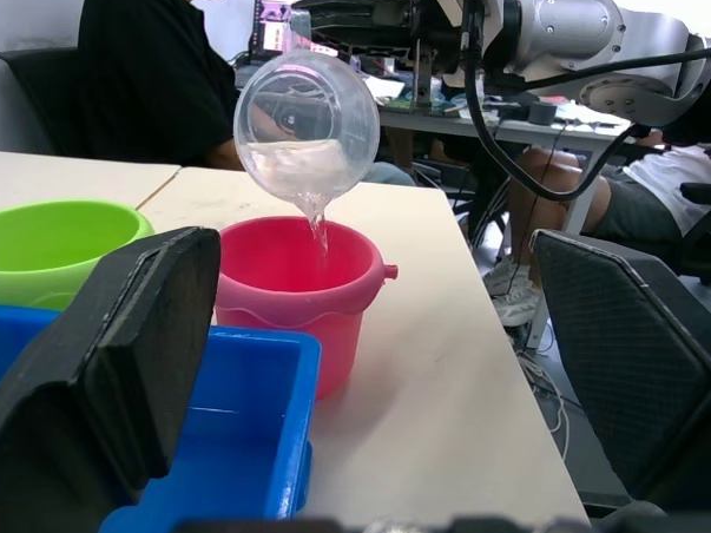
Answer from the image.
1. Estimate the distance between the camera and the surface at (581, 269). Report lengths in centimetres. Leave out the unit.
8.2
2. Is the surface at (672, 110) further back in the scene than the surface at (182, 252)?
yes
3. Which one is farther, camera-wise: the surface at (570, 65) or the surface at (673, 348)?
surface at (570, 65)
4. Determine whether the surface at (625, 258) is positioned at a distance of less than 10 cm from the camera.
yes
5. Can you tell how far the surface at (109, 13) is from the camera? Report lengths in centimetres. Leave out the unit.
85.0
6. How far apart are the surface at (182, 252) and the surface at (570, 65) in real space, point to point? Report lengths in centimetres. Leave out the unit.
31.2
